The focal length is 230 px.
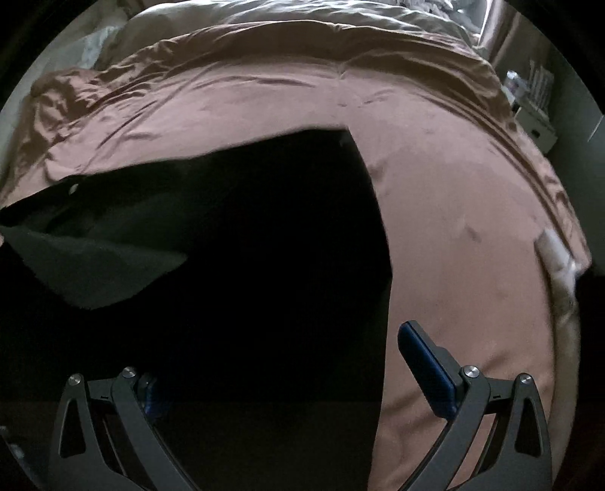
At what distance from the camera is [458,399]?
5.7 cm

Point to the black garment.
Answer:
(265, 246)

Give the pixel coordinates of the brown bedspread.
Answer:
(454,212)
